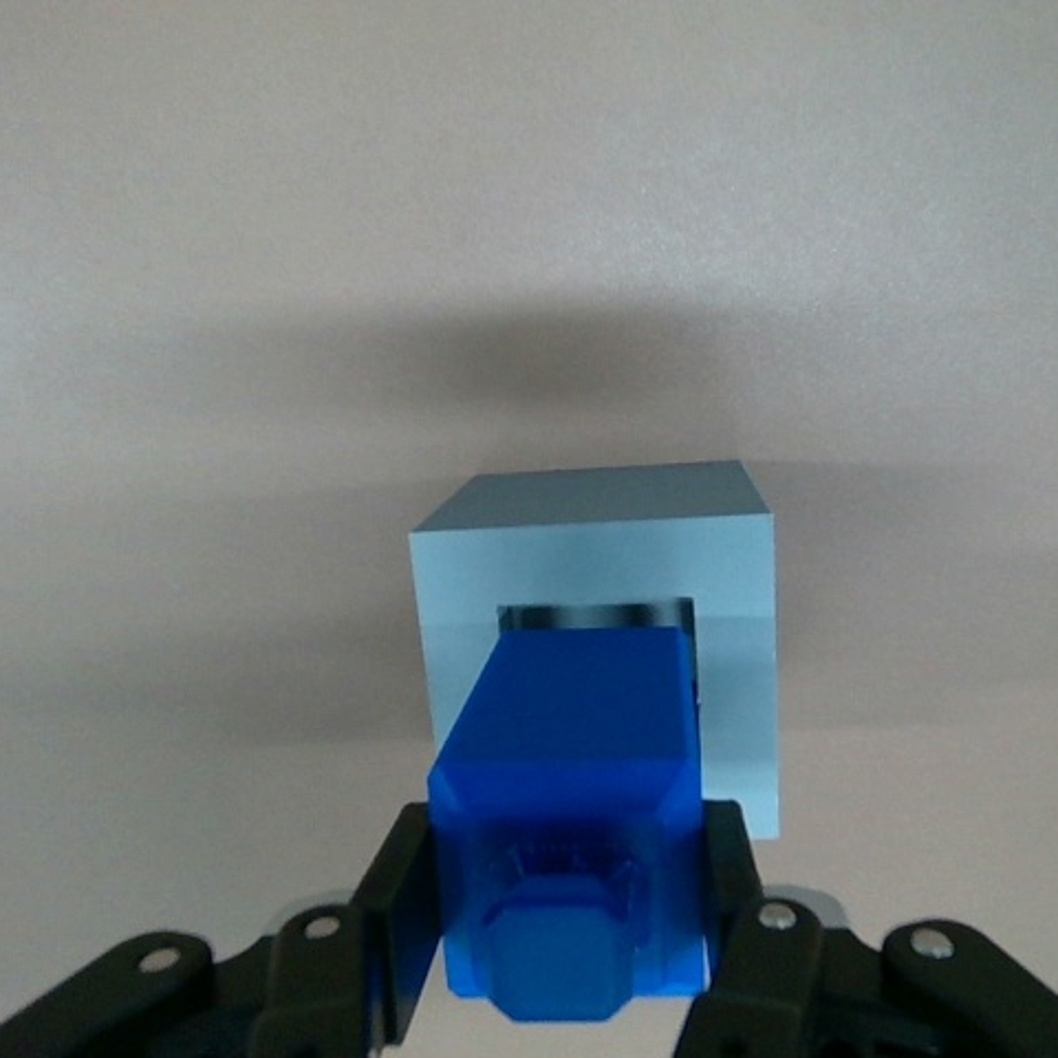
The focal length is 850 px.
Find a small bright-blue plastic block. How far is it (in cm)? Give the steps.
Pixel: (565, 776)
Edge pixels: (434, 829), (698, 820)
Apparent size = sqrt((698 - 434)^2 + (829 - 820)^2) = 264 px
Physical size ≈ 4.4 cm
Distance from the camera = focal length * physical size / apparent size = 850 * 4.4 / 264 = 14.2 cm
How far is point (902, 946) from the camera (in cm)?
9.9
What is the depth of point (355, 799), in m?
0.321
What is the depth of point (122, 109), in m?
0.265
